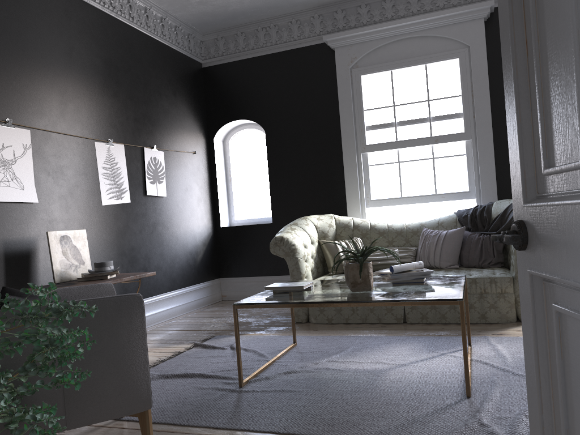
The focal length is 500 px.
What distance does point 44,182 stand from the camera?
4.54 metres

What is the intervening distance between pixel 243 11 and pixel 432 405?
5.65m

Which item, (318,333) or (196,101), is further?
(196,101)

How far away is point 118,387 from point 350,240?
3.95 metres

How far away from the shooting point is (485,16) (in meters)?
5.96

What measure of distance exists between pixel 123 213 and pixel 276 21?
11.3 ft

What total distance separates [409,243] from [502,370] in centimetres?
267

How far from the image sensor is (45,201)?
179 inches

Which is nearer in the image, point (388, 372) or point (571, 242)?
point (571, 242)

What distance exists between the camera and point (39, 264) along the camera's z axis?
4.43 meters

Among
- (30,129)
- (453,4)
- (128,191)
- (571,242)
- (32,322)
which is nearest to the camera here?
(571,242)

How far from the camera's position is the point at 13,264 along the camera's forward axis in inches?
165

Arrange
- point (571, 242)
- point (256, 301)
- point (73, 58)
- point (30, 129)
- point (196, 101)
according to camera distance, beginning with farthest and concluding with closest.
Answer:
point (196, 101) → point (73, 58) → point (30, 129) → point (256, 301) → point (571, 242)

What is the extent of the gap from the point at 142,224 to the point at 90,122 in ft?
4.25

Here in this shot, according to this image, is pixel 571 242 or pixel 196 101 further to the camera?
pixel 196 101

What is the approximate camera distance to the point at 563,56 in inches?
40.7

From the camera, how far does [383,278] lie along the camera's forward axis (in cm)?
372

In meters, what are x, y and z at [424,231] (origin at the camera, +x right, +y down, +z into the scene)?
(1.51, 0.05, 5.64)

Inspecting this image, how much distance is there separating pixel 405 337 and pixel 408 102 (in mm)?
3308

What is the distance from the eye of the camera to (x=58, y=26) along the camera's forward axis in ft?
15.9

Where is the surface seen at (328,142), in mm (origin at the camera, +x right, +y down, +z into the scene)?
(520, -1157, 6828)

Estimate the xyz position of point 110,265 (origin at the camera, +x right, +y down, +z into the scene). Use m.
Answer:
(-1.55, 0.33, 4.33)

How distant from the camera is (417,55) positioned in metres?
6.30
